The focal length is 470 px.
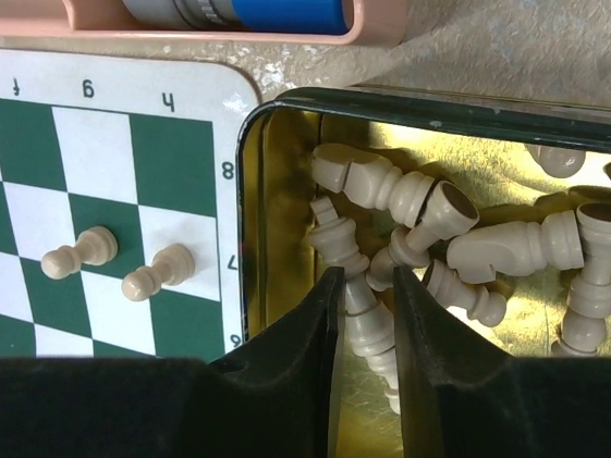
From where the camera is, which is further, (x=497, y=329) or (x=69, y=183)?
(x=69, y=183)

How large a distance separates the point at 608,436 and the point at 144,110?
186 millimetres

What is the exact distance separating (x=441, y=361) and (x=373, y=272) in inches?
3.11

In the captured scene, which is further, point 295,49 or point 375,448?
point 375,448

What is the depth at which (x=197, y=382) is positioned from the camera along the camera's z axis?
3.9cm

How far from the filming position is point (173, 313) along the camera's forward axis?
216mm

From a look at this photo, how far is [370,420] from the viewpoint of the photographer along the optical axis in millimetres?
190

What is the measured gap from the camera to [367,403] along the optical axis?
0.188 metres

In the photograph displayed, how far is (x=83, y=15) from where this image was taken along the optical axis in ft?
0.450

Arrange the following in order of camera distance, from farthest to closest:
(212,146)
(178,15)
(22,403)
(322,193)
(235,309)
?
(235,309)
(212,146)
(322,193)
(178,15)
(22,403)

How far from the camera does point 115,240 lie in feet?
0.705

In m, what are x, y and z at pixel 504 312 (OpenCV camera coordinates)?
(0.063, 0.027, 0.143)

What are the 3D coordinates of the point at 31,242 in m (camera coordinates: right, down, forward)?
(-0.126, 0.006, 0.238)

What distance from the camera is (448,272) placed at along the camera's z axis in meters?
0.142

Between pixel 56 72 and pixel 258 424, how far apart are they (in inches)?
7.58

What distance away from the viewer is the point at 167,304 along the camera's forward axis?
215 mm

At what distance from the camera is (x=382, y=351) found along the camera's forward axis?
0.154 m

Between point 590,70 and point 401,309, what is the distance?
0.279 ft

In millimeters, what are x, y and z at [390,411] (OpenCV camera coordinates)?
(34, 72, 184)

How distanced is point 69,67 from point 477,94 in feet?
0.508

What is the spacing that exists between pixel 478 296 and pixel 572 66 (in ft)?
0.241

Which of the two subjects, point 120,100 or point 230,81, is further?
point 120,100

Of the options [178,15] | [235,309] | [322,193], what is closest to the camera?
[178,15]
